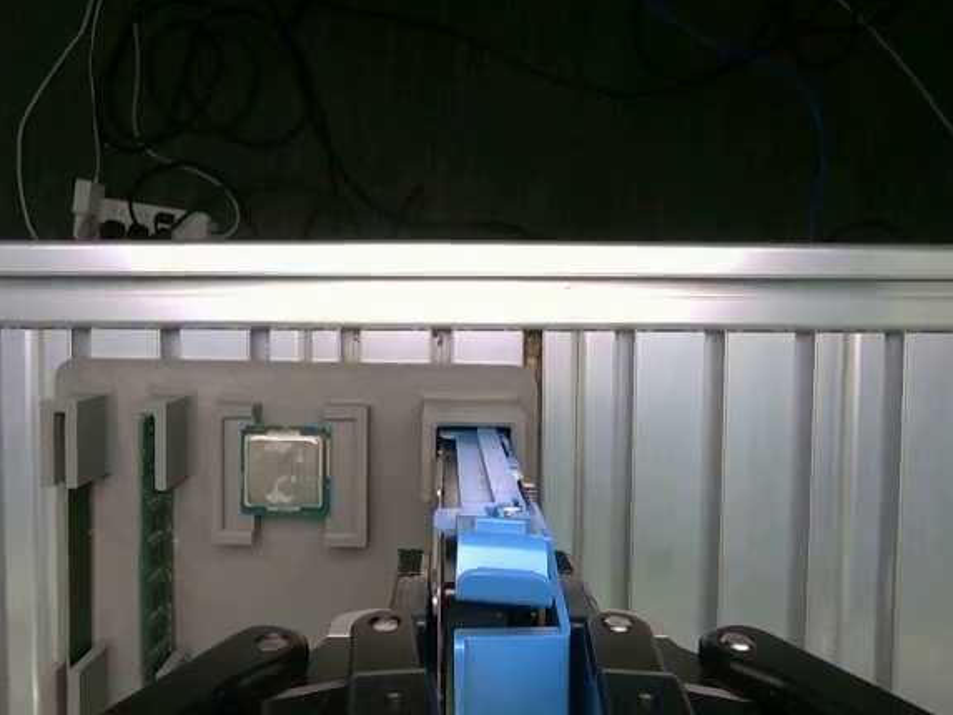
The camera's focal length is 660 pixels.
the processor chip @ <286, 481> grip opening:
3 centimetres
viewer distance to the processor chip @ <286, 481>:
27 centimetres
